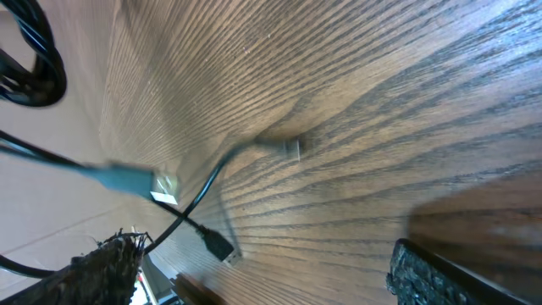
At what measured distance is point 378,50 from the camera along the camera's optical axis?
3.38 inches

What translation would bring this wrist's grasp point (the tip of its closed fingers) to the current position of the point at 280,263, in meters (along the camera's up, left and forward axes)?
(-0.042, -0.008, 0.092)

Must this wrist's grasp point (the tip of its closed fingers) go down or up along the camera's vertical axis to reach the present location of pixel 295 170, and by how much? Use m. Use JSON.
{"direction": "up", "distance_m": 0.025}

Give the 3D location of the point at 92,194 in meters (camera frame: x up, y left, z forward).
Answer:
(-0.133, 0.539, 0.836)

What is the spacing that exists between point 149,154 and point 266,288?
0.814 ft

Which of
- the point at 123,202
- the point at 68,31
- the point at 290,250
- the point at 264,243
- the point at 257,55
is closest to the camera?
the point at 257,55

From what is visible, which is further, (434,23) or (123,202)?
(123,202)

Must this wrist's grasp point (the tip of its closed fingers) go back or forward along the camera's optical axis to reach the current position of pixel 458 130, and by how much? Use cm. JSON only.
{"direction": "back", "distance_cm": 1.8}

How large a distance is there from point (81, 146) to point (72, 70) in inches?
8.95

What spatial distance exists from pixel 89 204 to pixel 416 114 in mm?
965

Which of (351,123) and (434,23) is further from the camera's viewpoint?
(351,123)

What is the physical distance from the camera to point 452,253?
0.090 metres

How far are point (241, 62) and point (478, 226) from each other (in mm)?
120

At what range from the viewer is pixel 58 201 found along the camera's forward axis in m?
0.785

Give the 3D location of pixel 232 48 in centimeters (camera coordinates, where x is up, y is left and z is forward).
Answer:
(5.4, 1.9, 14.4)

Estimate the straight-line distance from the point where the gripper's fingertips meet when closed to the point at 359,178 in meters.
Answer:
0.046

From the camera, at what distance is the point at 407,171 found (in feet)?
0.302

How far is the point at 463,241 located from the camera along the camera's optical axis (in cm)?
8.6

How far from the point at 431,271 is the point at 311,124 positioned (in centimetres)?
6.9

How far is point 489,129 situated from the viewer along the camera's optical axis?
7.0 centimetres

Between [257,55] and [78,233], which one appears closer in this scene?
[257,55]

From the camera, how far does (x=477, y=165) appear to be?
2.97 inches

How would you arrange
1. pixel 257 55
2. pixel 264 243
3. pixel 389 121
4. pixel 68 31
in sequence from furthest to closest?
pixel 68 31, pixel 264 243, pixel 257 55, pixel 389 121

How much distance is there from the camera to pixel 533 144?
0.065 metres

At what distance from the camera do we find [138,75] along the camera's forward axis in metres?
0.290

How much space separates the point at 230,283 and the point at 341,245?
0.667 feet

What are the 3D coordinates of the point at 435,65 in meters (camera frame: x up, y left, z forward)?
(0.024, -0.046, 0.075)
